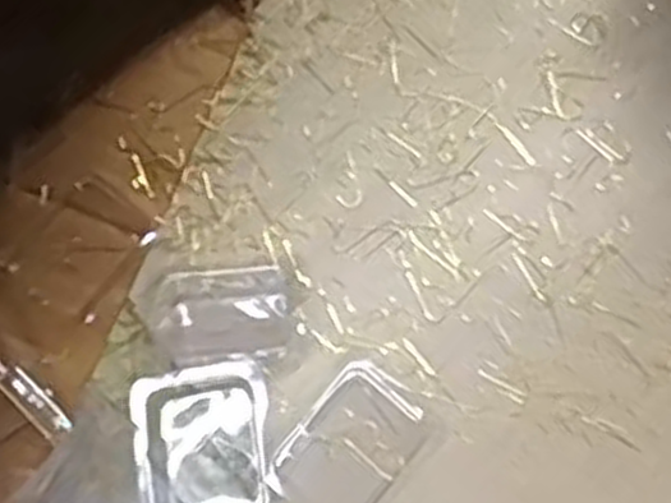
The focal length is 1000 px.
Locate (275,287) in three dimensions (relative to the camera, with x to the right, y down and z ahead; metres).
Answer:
(-0.035, 0.021, 0.599)

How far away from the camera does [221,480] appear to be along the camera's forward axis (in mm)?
577

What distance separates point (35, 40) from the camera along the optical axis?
24.10 inches

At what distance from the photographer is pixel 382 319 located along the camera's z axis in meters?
0.589

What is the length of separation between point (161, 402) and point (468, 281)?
0.624ft

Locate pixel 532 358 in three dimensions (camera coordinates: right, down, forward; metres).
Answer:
(0.114, 0.061, 0.579)

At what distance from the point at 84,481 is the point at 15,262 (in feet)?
0.441

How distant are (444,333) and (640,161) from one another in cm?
16.0

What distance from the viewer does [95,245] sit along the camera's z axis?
0.611 meters

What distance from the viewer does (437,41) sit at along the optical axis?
2.045ft

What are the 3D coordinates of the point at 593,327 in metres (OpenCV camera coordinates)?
(0.150, 0.043, 0.579)

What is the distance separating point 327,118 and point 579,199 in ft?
0.534

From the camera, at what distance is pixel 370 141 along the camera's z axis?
61.3cm

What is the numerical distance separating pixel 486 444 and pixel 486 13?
267 mm

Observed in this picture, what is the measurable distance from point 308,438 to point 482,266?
0.142 meters

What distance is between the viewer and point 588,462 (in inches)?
22.26

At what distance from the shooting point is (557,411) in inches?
22.51

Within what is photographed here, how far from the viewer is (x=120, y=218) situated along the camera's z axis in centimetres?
61.4
